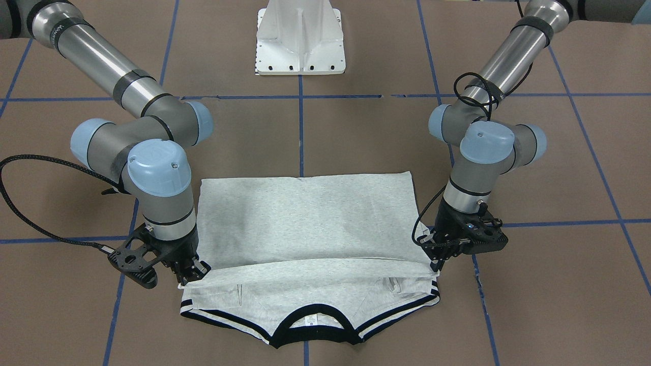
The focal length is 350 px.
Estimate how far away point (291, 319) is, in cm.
74.7
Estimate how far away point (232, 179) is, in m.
0.872
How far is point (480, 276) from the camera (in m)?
0.807
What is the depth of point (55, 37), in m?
0.632
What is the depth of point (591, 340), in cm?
76.0
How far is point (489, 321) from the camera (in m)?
0.767
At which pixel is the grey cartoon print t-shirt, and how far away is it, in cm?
(331, 260), 76.2 cm
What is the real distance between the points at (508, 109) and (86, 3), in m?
1.344
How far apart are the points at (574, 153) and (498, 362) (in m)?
0.605
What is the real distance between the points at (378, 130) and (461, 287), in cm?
44.8
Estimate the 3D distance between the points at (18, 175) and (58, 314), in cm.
37.2
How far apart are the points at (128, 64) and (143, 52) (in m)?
0.487
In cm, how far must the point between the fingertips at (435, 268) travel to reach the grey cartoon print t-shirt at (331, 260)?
22.7
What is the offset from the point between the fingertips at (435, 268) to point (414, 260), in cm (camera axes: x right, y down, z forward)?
-4.3, -1.3, 1.6
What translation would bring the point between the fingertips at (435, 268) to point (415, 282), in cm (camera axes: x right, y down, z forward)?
-4.3, 3.3, 0.7
